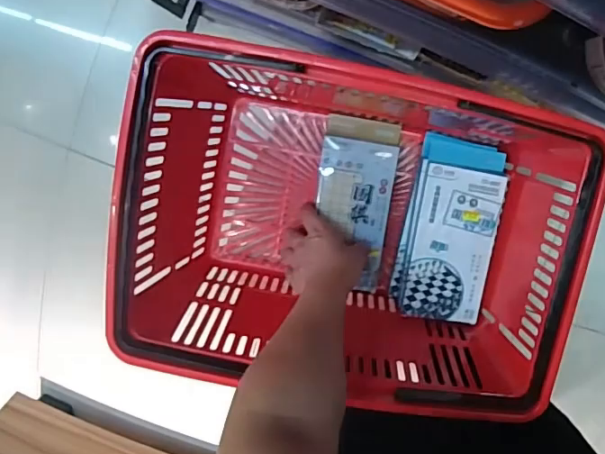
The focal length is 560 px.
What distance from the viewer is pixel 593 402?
4.290ft

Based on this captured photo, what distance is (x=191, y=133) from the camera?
0.626 m

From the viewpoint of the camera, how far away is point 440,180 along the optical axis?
663mm

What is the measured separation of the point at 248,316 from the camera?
645mm

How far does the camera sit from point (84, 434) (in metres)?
1.098

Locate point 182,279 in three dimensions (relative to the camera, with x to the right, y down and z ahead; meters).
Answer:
(-0.150, 0.060, 0.666)

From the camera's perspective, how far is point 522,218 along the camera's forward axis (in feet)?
2.121

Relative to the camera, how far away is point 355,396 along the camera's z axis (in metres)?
0.549

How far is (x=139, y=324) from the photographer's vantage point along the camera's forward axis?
55.6cm

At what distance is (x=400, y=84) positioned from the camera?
501mm
